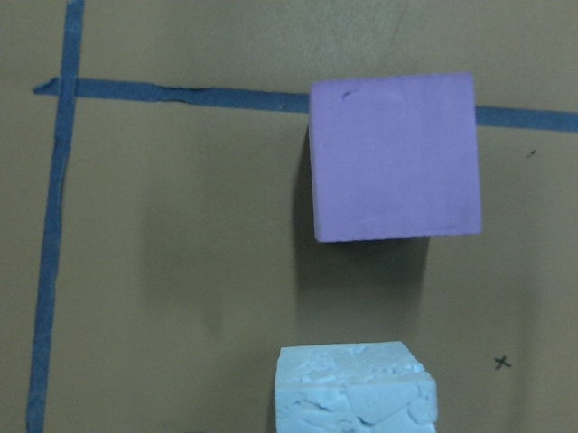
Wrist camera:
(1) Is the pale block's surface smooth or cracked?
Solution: Cracked and uneven
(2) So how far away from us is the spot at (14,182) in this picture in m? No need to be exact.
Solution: around 0.21m
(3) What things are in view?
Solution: Purple block, pale block, blue tape, small dark marks, brown surface
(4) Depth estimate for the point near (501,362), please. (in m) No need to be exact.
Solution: around 0.21m
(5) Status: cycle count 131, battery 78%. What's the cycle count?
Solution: 131
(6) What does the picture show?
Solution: A purple block and a pale, cracked-looking block sit on a brown surface marked with crossing strips of blue tape.
